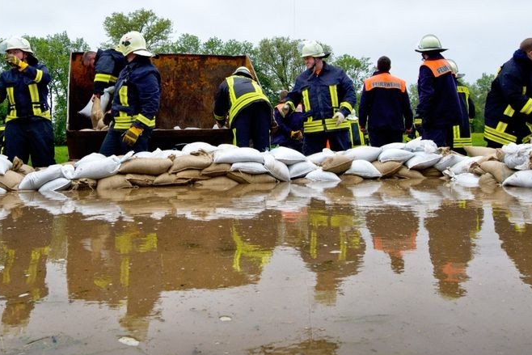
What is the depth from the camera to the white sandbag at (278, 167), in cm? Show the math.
Edges: (263, 158), (290, 179)
True size parallel to the image plane: about 29.4 cm
Size in the image = sqrt((290 - 263)^2 + (179 - 158)^2) = 34 px
Focal length: about 620 px
Distance from the camera = focal length * true size / size in the image = 620 * 29.4 / 34 = 536.1 cm
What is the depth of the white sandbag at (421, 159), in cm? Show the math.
Edges: (406, 161), (438, 161)
True size parallel to the image plane: about 29.0 cm
Size in the image = 438 - 406 = 32 px
Distance from the camera = focal length * true size / size in the image = 620 * 29.0 / 32 = 561.9 cm
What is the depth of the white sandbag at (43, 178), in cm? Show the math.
Edges: (17, 187), (63, 172)
True size parallel to the image plane: about 38.6 cm
Size in the image = sqrt((63 - 17)^2 + (187 - 172)^2) = 48 px
Distance from the camera = focal length * true size / size in the image = 620 * 38.6 / 48 = 498.6 cm
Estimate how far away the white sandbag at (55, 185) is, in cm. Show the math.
Edges: (38, 191), (71, 181)
True size parallel to the image plane: about 28.0 cm
Size in the image = sqrt((71 - 38)^2 + (191 - 181)^2) = 34 px
Distance from the camera = focal length * true size / size in the image = 620 * 28.0 / 34 = 510.6 cm
